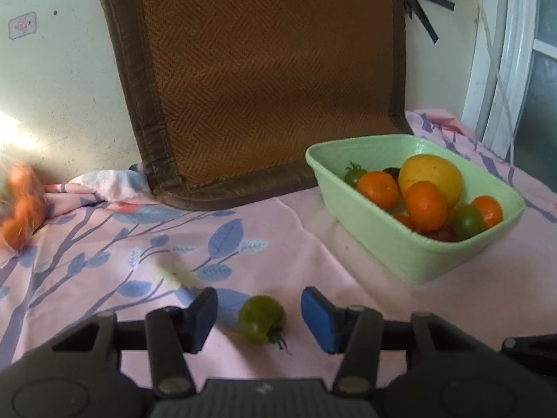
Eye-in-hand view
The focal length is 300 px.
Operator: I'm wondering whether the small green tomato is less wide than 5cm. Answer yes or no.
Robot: Yes.
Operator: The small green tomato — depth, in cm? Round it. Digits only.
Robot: 16
